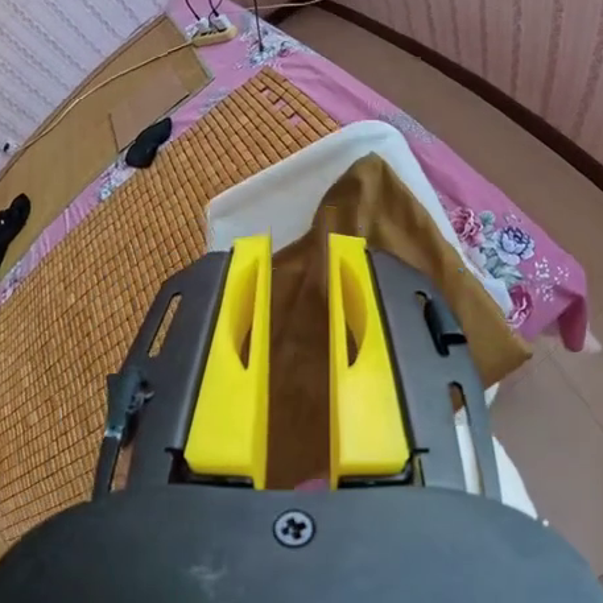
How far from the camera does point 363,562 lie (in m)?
0.046

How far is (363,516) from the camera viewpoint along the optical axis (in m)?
0.050

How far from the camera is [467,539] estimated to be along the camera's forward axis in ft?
0.155

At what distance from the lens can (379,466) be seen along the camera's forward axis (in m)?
0.063

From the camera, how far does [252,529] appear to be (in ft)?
0.161

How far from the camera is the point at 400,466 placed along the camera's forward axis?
63 millimetres

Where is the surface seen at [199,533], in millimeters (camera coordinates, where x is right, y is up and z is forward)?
(-14, -34, 48)

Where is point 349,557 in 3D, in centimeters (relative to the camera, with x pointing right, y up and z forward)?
(0.7, -3.6, 4.6)

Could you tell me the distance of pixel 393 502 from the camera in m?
0.052

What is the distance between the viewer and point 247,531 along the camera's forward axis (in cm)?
4.9

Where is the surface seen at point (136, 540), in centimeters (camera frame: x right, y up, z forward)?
(-2.4, -3.6, 4.7)

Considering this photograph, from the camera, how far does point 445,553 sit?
46 mm
